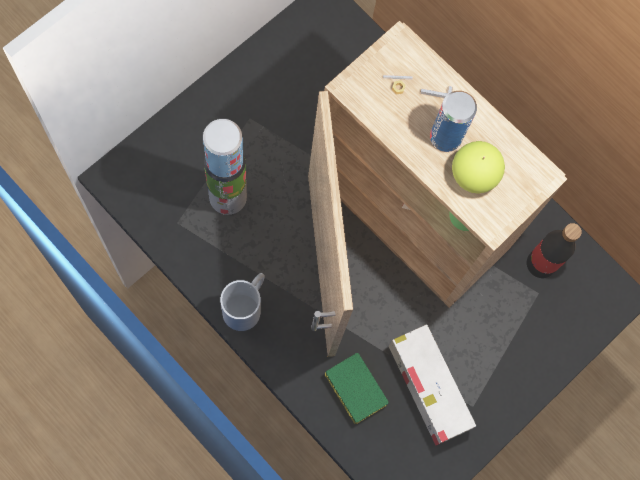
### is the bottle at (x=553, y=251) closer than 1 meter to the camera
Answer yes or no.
No.

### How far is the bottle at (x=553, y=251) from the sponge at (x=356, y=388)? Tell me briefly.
roughly 0.44 meters

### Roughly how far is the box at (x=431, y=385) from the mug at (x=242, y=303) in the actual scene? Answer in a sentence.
The distance is about 0.39 meters.

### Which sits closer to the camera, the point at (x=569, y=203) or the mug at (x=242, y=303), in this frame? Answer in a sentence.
That's the mug at (x=242, y=303).

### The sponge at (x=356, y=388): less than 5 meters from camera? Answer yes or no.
Yes.

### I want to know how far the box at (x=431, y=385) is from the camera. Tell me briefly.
Somewhere near 2.06 meters.

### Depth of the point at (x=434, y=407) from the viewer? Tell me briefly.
Around 2.05 meters.

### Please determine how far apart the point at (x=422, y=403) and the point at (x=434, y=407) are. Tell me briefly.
About 0.02 meters.

